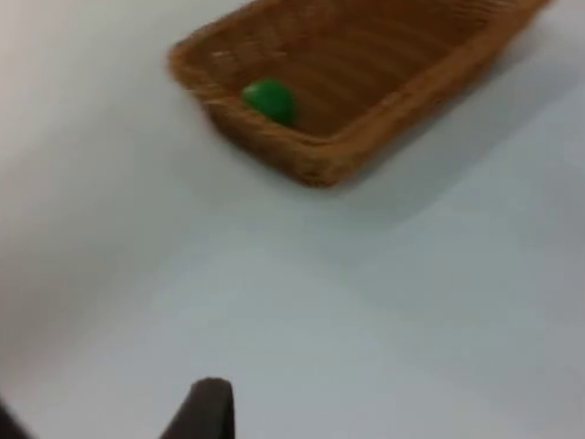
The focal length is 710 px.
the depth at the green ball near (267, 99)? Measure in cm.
55.0 cm
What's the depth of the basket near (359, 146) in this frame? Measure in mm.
503 mm
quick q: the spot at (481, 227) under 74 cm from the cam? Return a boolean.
true
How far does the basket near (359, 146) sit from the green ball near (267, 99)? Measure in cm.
9.0 cm
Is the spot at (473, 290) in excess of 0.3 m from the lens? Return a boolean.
true
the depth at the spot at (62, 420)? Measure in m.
0.420 m
